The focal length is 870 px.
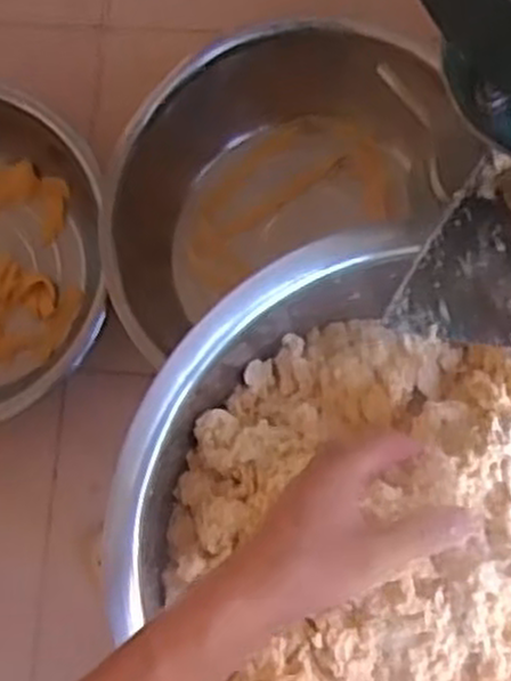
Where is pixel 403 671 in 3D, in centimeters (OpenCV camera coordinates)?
(10.2, 22.8, 58.5)

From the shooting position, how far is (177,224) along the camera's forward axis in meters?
1.428

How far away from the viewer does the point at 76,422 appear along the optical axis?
4.736 feet

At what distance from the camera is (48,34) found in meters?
1.588

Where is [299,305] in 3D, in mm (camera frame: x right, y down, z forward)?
(31, -25, 654)

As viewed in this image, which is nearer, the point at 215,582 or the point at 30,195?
the point at 215,582

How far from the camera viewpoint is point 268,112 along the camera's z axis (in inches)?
54.05

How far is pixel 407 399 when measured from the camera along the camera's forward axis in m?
0.625

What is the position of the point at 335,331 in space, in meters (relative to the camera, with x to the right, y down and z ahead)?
(0.061, -0.005, 0.678)

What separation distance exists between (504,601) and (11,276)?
1038 mm

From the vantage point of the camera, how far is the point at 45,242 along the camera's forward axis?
1.459 meters

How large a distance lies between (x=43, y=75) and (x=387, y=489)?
4.393 ft

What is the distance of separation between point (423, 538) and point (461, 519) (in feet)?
0.083

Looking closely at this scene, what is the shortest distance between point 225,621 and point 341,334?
0.311 metres

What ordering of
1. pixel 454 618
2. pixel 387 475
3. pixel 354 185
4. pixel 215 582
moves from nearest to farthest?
pixel 215 582 → pixel 387 475 → pixel 454 618 → pixel 354 185

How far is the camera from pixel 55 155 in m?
1.452

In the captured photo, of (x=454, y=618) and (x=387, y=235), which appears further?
(x=387, y=235)

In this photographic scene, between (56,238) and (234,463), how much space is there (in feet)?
3.080

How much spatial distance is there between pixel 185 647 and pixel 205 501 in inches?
8.69

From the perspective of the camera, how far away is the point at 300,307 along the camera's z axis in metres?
0.654

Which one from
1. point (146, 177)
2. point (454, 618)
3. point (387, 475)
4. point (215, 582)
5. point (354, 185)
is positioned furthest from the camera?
point (354, 185)

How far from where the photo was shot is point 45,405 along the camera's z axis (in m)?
1.451

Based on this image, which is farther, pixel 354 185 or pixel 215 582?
pixel 354 185
